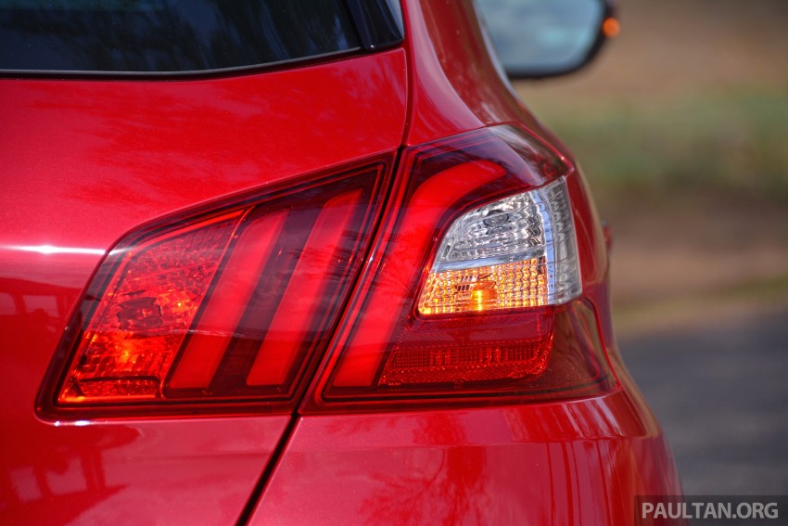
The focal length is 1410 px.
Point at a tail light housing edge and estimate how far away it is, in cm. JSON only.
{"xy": [349, 293], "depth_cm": 108.7}
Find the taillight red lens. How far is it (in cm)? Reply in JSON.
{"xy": [221, 301], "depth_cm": 106.9}
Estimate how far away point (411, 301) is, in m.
1.10
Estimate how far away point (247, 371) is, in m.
1.08
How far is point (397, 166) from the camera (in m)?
1.11
